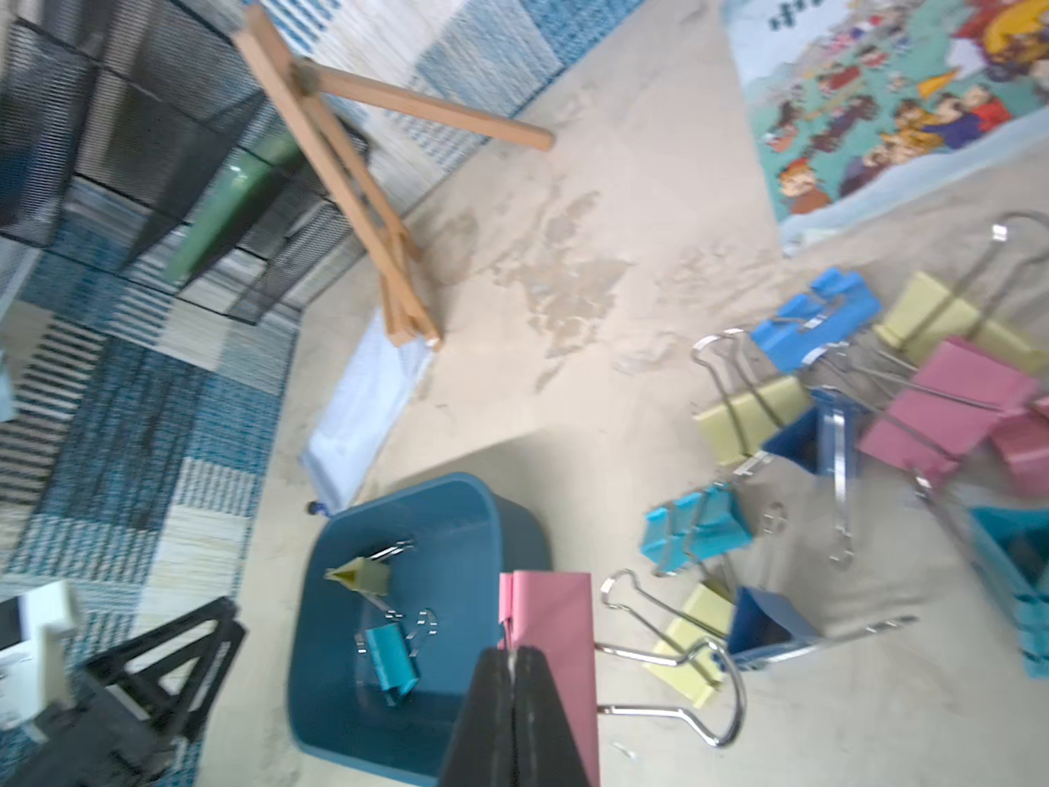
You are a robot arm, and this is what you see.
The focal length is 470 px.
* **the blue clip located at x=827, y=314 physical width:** 0.029m
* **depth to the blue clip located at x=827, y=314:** 0.228m
